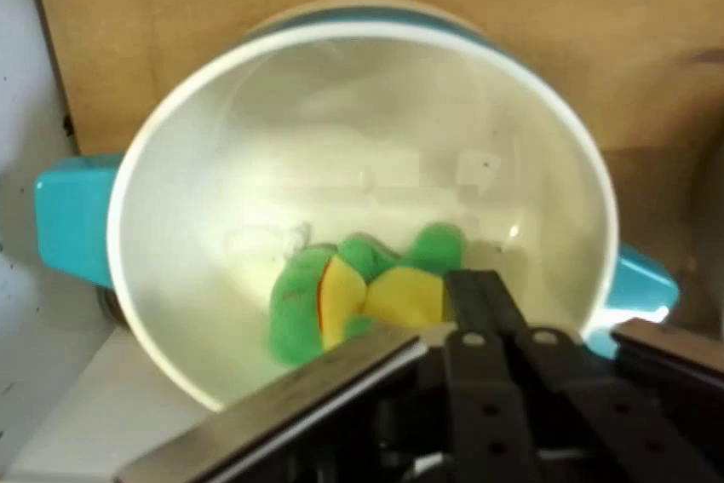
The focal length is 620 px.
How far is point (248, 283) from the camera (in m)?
0.197
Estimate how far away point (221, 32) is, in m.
0.185
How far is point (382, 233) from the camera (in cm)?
20.6
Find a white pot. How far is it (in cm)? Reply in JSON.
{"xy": [353, 137], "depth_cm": 19.3}
